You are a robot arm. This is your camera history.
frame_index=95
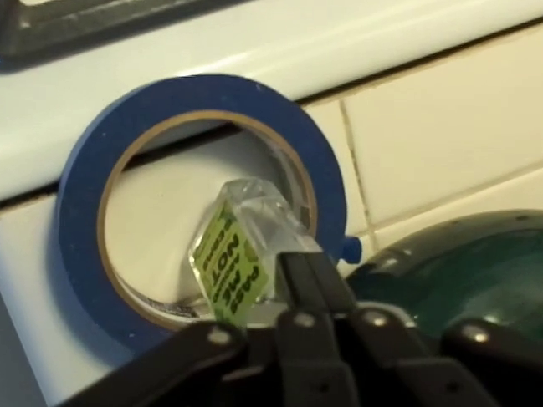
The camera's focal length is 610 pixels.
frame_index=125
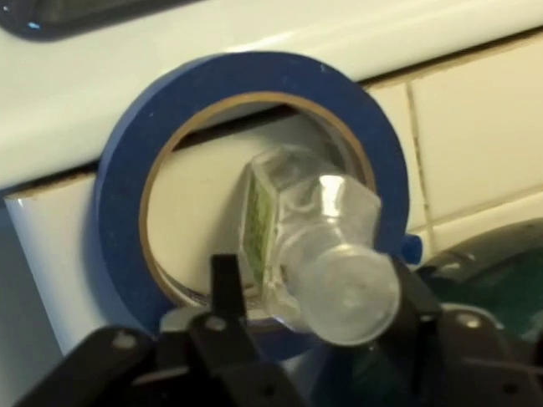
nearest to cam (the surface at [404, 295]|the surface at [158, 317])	surface at [404, 295]
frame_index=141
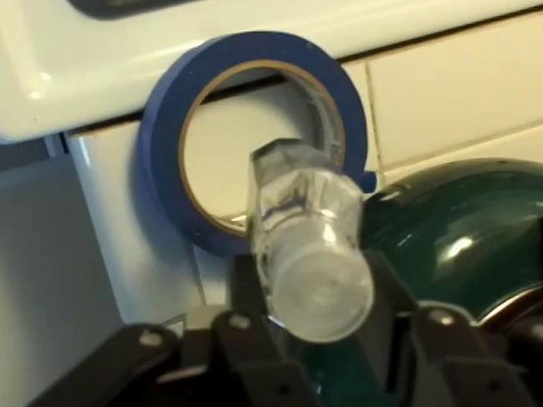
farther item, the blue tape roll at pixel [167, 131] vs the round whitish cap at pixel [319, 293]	blue tape roll
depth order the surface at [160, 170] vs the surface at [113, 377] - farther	surface at [160, 170]
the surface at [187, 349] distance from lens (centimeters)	12.4
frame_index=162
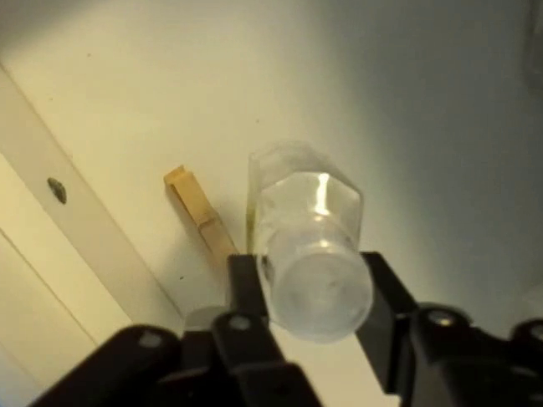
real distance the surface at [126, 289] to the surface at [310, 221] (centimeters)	9.4
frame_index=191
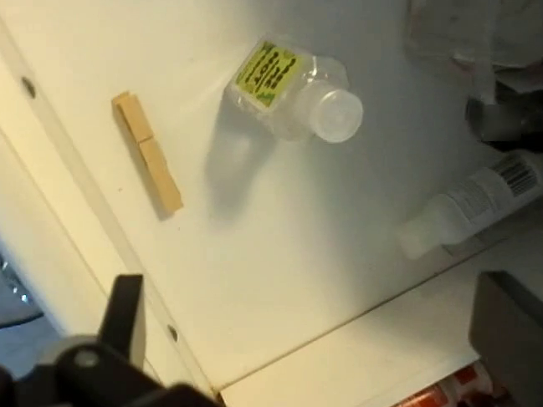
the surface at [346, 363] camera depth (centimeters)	42.8
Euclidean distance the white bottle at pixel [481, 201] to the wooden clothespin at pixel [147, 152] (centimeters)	22.3
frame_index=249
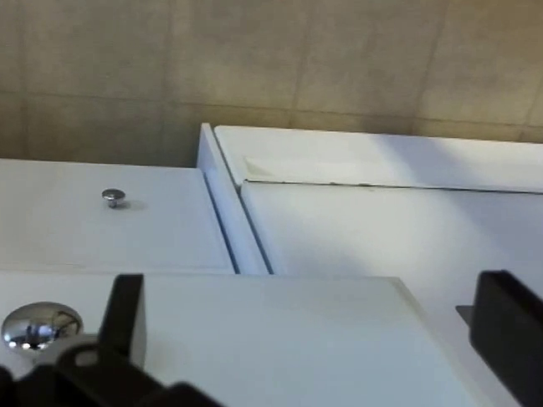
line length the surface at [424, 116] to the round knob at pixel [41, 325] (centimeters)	99.8
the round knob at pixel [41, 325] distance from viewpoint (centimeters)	22.4
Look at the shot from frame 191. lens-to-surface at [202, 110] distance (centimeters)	34.7
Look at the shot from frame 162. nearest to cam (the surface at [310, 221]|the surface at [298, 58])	surface at [310, 221]
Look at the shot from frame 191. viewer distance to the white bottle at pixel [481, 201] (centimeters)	42.0
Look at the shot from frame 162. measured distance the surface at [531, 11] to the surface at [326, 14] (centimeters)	9.8
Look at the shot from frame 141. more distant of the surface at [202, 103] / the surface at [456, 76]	surface at [456, 76]
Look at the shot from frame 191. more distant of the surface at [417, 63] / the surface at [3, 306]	surface at [3, 306]
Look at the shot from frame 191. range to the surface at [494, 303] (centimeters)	15.7
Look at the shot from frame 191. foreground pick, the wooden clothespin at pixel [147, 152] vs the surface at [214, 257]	wooden clothespin at pixel [147, 152]
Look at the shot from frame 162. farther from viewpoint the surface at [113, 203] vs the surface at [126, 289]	surface at [113, 203]
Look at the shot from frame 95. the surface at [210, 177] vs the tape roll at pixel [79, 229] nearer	tape roll at pixel [79, 229]
